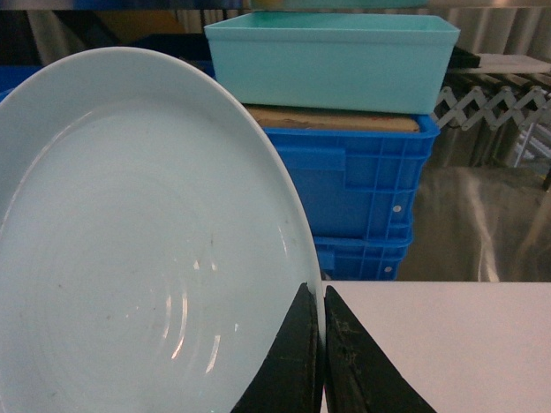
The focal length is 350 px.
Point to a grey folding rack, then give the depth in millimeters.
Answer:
(498,106), 1224 millimeters

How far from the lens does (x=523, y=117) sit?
122.7 cm

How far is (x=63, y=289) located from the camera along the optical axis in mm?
140

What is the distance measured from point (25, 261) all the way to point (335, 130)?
1.242 feet

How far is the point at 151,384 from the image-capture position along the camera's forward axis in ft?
0.39

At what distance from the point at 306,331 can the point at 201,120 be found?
0.260 feet

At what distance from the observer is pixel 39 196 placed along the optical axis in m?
0.15

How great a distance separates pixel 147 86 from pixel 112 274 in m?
0.07

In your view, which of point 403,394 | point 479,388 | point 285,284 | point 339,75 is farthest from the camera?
point 339,75

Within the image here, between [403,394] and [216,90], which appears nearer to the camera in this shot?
[403,394]

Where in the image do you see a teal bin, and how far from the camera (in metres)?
[335,58], 0.457 metres

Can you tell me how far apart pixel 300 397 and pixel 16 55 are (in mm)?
1359

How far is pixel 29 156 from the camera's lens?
0.15m

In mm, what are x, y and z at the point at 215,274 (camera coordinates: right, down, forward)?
(-20, 23, 118)

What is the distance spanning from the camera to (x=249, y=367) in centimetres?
10.7

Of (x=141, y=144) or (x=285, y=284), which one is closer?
(x=285, y=284)

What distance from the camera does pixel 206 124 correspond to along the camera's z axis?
0.398ft

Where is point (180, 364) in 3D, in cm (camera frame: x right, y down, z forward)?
(-3.2, 5.3, 11.7)

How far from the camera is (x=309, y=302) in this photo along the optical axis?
0.281ft
